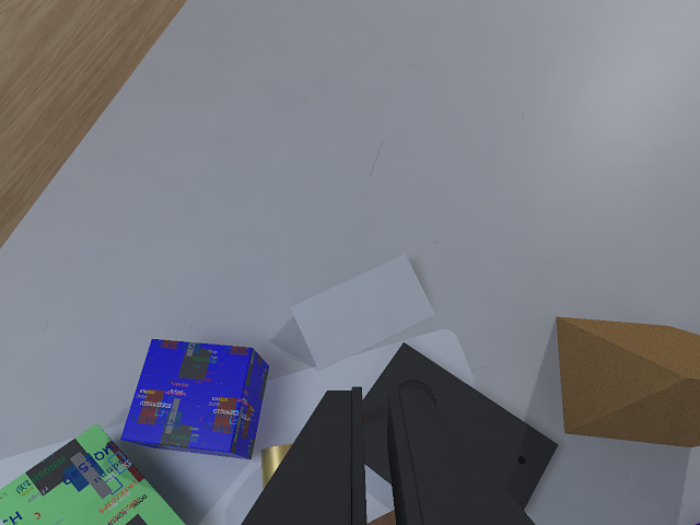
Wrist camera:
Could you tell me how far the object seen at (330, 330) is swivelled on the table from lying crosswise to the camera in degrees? 25
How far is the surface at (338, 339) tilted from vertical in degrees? 72
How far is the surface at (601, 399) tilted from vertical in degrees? 0
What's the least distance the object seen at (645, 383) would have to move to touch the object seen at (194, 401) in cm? 24.4
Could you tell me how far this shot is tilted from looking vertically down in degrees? 28
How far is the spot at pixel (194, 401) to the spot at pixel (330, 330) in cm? 12.6
